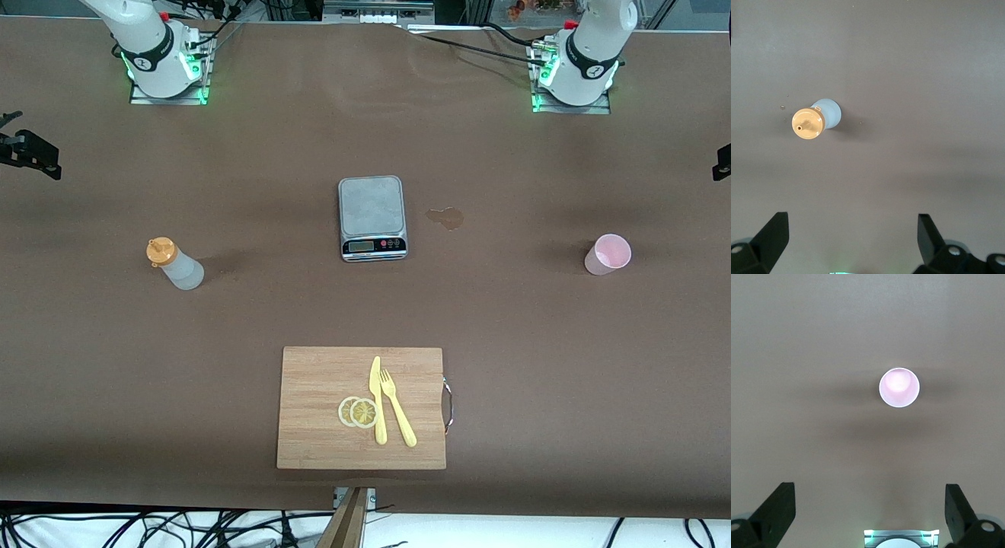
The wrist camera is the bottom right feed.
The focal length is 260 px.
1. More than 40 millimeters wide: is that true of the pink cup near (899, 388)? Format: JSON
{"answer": true}
